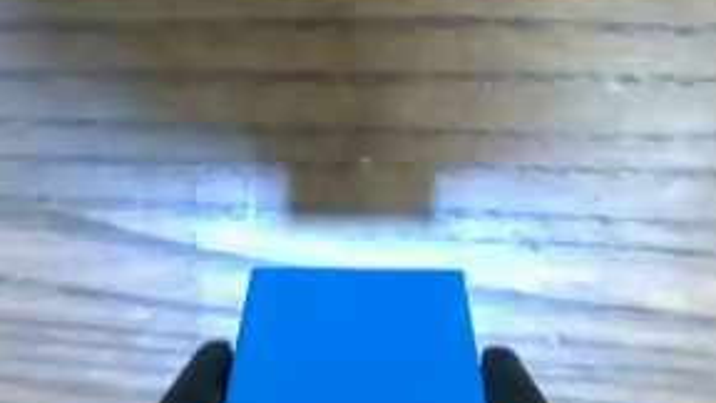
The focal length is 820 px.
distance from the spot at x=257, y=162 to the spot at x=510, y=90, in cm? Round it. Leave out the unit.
4

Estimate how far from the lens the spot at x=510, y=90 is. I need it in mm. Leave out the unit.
121

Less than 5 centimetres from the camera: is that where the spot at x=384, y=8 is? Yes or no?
no

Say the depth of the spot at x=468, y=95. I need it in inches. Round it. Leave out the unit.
5

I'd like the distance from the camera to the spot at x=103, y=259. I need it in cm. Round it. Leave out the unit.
14

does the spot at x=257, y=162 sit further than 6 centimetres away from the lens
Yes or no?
yes

